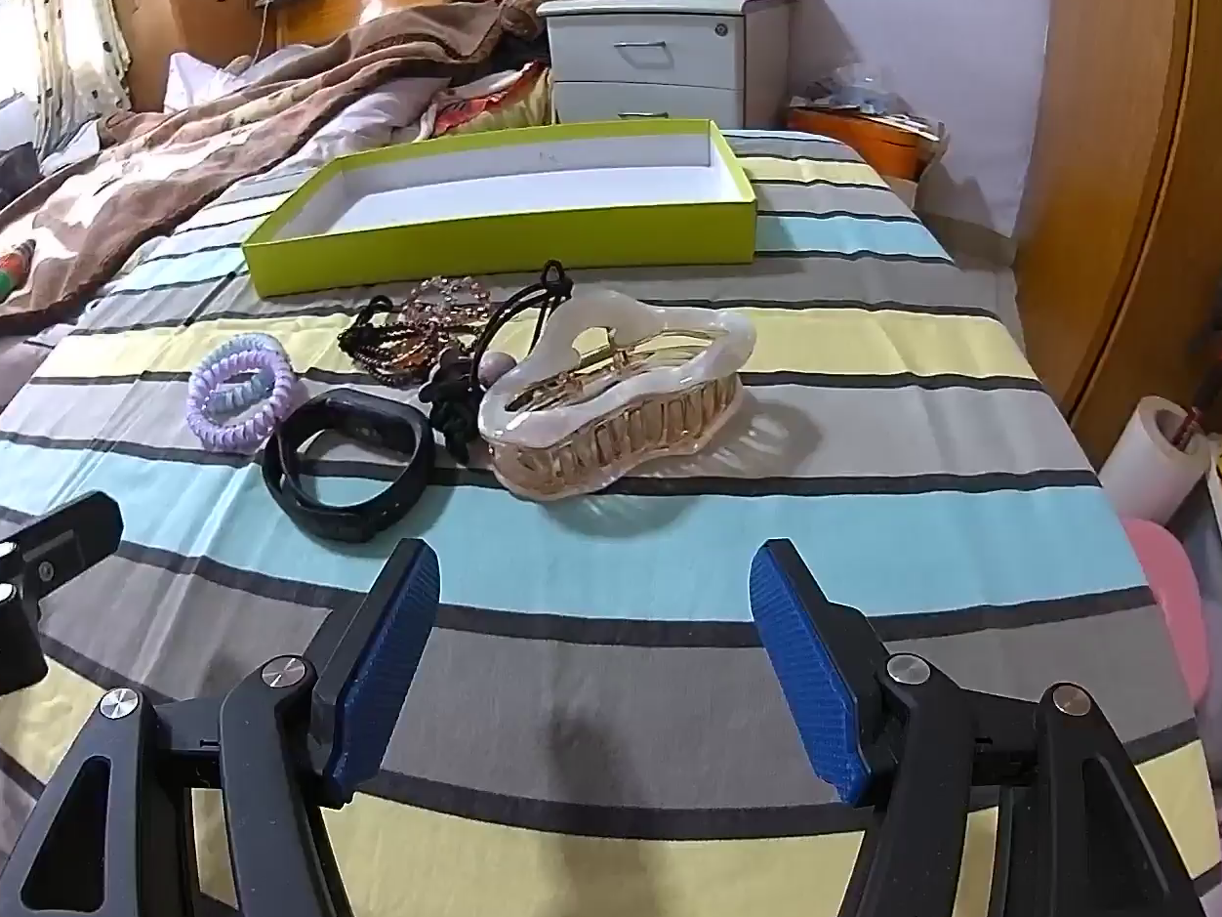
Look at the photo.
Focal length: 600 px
Which image half, left or right, should the arm drop a lid in so it shares a side with the black wristband? -> left
To set a sponge in the same half of the image as the black wristband, should the robot put it in the right or left half? -> left
